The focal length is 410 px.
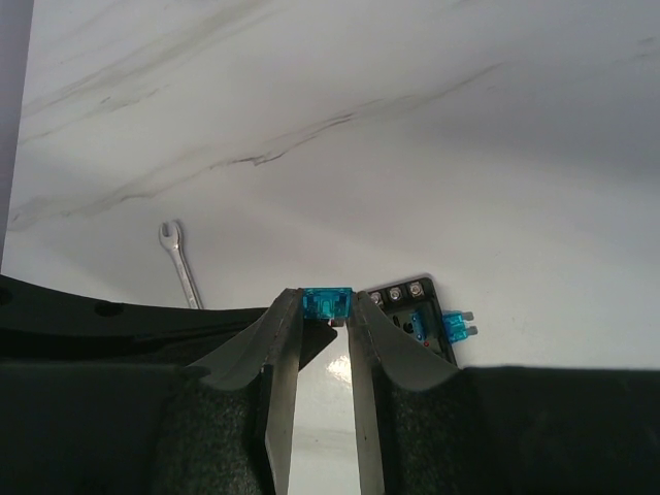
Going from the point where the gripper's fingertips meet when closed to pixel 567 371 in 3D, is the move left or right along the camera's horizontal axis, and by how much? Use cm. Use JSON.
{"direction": "right", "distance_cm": 2.6}

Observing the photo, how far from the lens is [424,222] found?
0.27 meters

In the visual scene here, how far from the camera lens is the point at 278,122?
0.32 metres

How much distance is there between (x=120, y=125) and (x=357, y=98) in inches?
10.67

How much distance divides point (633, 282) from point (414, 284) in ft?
0.40

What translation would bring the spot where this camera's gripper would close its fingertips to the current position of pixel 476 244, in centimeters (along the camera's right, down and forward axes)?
(9.7, -2.1, 10.7)

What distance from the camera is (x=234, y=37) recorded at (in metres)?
0.34

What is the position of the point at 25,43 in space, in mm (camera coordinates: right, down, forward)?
(-380, -255, 495)

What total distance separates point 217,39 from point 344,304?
1.003 feet

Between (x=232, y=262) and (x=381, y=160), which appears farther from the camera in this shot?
(x=232, y=262)

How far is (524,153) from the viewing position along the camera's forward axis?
24.0 cm

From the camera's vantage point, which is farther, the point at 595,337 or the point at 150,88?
the point at 150,88

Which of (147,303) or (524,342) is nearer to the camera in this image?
(524,342)

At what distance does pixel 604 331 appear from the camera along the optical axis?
226 millimetres

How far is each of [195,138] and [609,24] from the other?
0.31 m

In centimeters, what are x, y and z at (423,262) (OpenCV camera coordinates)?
(6.1, 0.8, 27.3)

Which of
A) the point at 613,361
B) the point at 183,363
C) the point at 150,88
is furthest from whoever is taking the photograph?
the point at 150,88

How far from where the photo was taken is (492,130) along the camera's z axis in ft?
0.81

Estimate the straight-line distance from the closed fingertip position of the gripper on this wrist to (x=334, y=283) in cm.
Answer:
15.7

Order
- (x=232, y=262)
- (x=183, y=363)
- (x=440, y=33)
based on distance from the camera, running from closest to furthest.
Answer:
(x=183, y=363) → (x=440, y=33) → (x=232, y=262)

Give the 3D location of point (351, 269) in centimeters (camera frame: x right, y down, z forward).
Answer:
(1.3, 1.4, 29.9)

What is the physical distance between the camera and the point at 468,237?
0.26 m

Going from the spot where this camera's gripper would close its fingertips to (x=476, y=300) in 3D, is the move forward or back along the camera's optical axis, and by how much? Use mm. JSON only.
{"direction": "forward", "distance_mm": 109}

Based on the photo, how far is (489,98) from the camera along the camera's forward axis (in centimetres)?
24.7

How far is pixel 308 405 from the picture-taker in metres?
0.32

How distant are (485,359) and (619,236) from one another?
105mm

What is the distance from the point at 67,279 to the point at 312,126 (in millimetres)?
372
